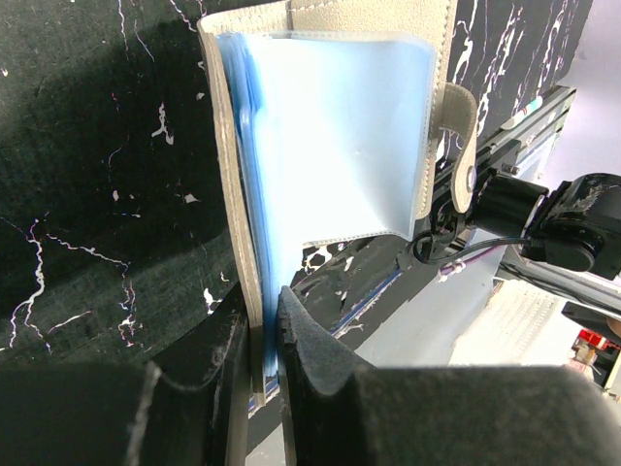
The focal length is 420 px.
distance camera the spot at (339, 251)
Reply in plain English.

The spot at (339, 251) appears at a camera distance of 11.9 inches.

distance camera the spot at (326, 221)
Reply in plain English.

The spot at (326, 221) appears at a camera distance of 7.0 inches.

distance camera the spot at (374, 120)
Reply in plain English.

The spot at (374, 120) appears at a camera distance of 5.7 inches.

distance camera the spot at (197, 59)
Reply in plain English.

The spot at (197, 59) appears at a camera distance of 6.1 inches.

